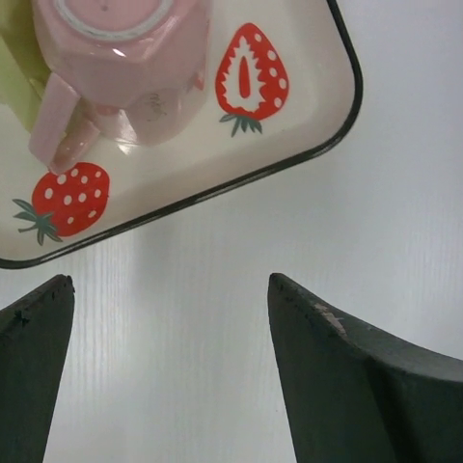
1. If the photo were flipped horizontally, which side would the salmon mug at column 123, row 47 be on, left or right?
Right.
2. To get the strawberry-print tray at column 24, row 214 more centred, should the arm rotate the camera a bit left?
Yes.
